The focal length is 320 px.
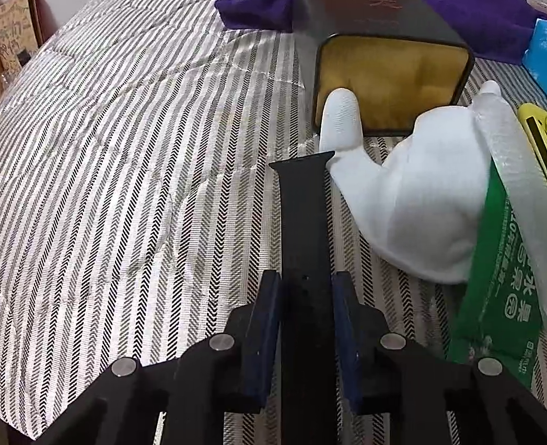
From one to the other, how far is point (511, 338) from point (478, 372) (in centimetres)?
6.2

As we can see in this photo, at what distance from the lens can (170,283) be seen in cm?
13.2

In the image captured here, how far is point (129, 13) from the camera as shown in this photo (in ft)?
0.92

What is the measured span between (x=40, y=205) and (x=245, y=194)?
0.415 feet

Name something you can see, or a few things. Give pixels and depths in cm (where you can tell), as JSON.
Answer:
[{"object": "black strap", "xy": [305, 255], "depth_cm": 13.3}, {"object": "dark box", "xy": [383, 41], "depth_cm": 11.6}, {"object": "green packet", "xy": [501, 281], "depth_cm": 10.3}, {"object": "white glove", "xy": [415, 192], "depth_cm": 11.5}, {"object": "striped bed cover", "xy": [101, 177], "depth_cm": 16.2}, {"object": "clear bubble sleeve", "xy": [519, 171]}]

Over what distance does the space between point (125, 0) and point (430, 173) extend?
412 mm

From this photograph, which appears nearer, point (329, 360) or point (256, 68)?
point (329, 360)

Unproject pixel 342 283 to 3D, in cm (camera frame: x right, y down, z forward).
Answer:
(2.4, 2.2, 11.0)

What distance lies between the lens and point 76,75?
0.728 feet

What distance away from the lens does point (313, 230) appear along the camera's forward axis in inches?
5.47

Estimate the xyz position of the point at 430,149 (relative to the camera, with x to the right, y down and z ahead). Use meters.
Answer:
(0.062, -0.029, 0.115)

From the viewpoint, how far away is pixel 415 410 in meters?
0.06

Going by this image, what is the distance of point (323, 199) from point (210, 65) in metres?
0.14

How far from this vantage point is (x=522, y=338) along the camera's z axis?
10.0cm

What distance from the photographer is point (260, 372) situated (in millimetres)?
76

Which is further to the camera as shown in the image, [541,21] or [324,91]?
[541,21]

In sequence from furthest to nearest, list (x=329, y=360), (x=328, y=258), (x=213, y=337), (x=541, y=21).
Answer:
1. (x=541, y=21)
2. (x=328, y=258)
3. (x=329, y=360)
4. (x=213, y=337)

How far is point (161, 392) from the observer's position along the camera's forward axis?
7.2 cm
